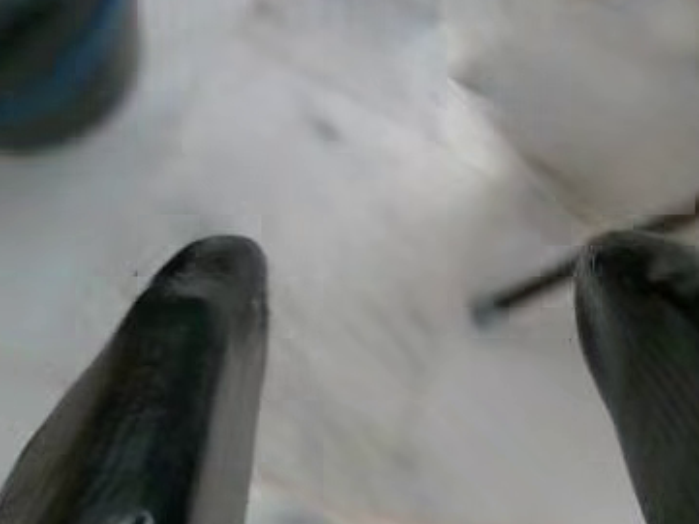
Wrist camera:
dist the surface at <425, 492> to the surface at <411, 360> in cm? 11.8 cm.
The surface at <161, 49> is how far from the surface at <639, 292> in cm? 75.8 cm.
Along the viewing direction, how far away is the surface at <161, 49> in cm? 77.4 cm.
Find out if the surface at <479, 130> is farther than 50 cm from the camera Yep.
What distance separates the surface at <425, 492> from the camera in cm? 71.4 cm.
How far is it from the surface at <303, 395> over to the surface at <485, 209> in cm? 26.1 cm.
